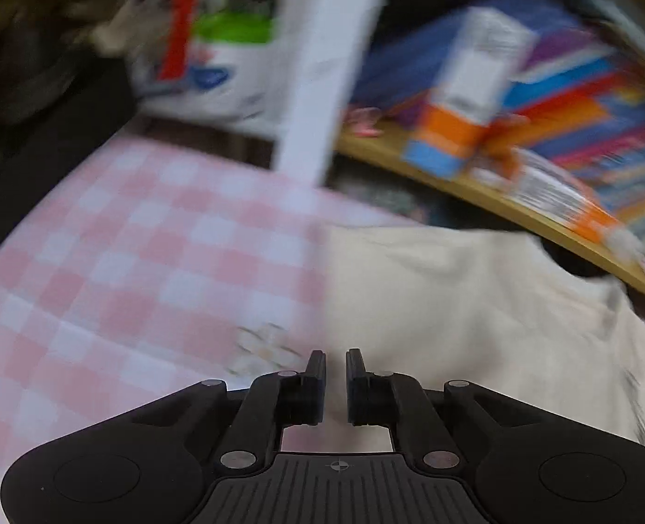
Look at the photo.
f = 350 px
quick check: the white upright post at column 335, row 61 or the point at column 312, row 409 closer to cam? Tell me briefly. The point at column 312, row 409, it seems.
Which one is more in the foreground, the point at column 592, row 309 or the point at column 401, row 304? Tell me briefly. the point at column 401, row 304
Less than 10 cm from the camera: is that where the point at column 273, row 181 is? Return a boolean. False
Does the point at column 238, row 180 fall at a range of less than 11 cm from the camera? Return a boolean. False
